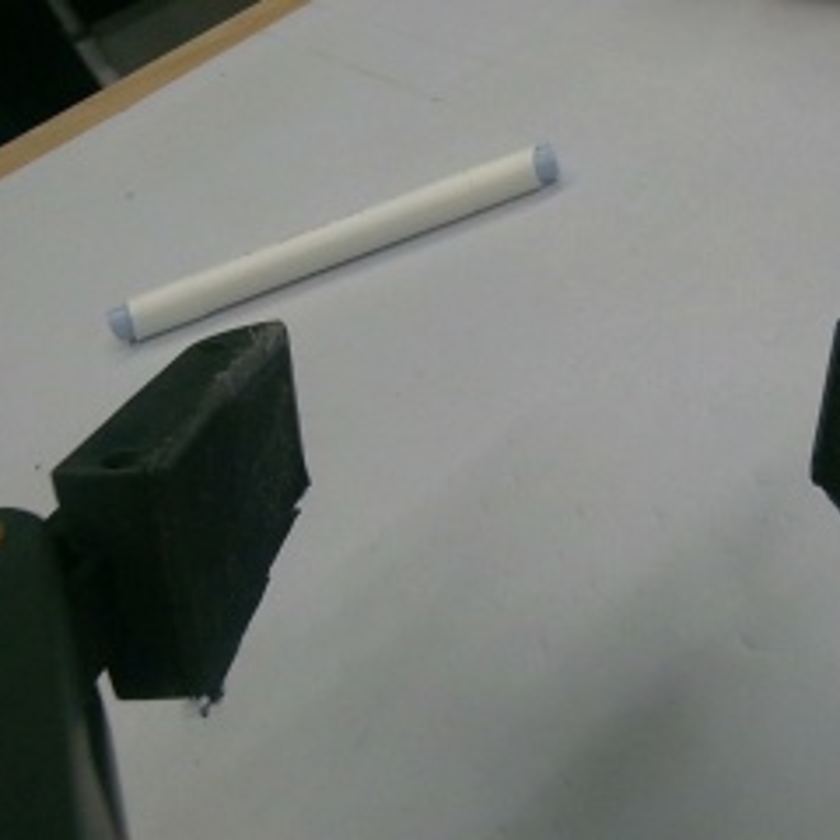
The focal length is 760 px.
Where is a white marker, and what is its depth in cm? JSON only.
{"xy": [474, 190], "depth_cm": 23.7}
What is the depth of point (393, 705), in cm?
14.8
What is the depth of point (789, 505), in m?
0.157
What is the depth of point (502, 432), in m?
0.185
